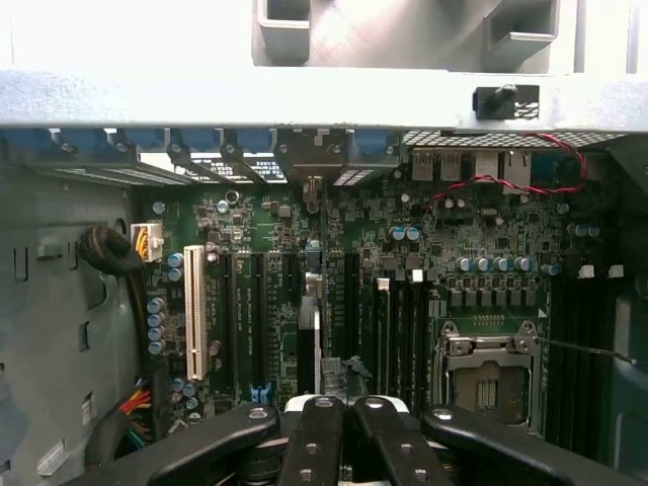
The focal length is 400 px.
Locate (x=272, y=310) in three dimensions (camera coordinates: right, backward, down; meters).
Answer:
(-0.034, -0.267, 0.042)

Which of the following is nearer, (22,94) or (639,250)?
(22,94)

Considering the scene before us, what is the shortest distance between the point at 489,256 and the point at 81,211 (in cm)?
24.7

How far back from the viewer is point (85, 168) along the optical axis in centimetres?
16.0

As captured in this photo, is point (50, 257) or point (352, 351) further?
point (352, 351)

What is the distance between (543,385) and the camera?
27.8cm

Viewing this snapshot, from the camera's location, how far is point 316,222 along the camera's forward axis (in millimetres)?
265

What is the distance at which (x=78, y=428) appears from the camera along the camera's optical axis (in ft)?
0.65

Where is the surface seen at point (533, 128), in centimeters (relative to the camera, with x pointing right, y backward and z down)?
(6.2, -11.6, -3.5)

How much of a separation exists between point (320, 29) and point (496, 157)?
5.71 inches

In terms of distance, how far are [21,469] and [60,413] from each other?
28 millimetres

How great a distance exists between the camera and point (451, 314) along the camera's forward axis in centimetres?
27.2

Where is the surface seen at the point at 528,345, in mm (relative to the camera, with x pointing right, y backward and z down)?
(141, -272, 68)

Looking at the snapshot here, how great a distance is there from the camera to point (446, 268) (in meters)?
0.27

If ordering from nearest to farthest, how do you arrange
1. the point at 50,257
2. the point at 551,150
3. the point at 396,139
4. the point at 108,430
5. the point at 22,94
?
the point at 22,94
the point at 396,139
the point at 50,257
the point at 108,430
the point at 551,150

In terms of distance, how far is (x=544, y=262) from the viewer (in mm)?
272

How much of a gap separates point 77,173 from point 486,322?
0.843 feet

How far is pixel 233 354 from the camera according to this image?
266mm

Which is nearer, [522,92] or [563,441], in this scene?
[522,92]

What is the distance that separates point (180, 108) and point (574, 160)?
0.829 ft

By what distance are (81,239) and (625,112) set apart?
0.23m

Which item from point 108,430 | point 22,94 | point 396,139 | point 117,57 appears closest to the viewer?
point 22,94

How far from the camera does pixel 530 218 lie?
269 mm
